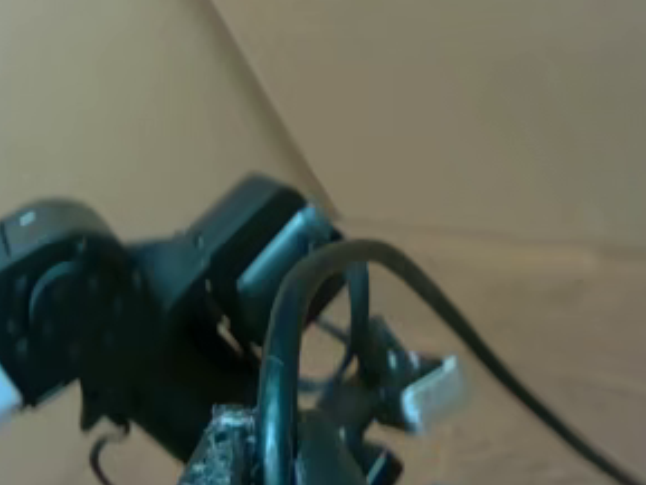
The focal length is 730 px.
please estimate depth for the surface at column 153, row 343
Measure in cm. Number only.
30.0
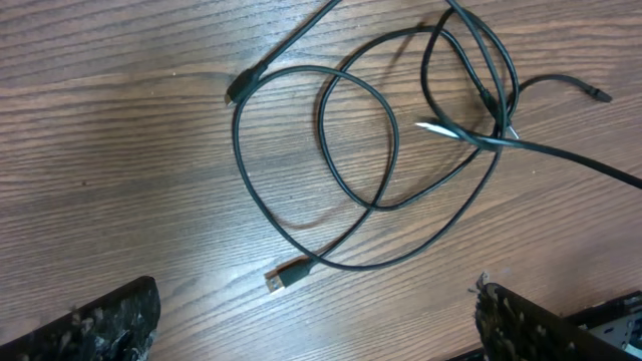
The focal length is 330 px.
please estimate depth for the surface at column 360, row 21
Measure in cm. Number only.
24.0
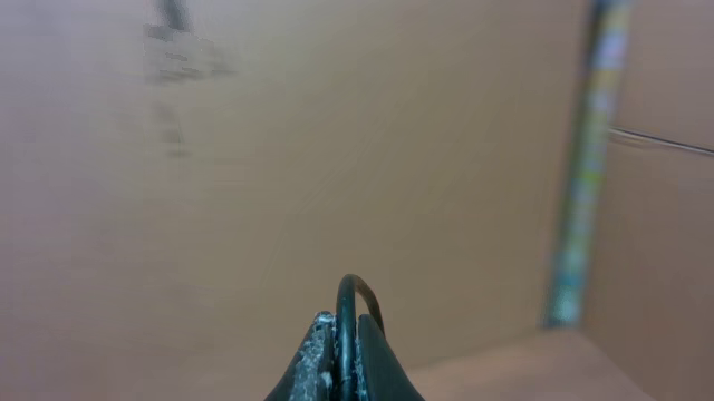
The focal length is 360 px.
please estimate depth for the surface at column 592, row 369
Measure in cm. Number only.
67.1
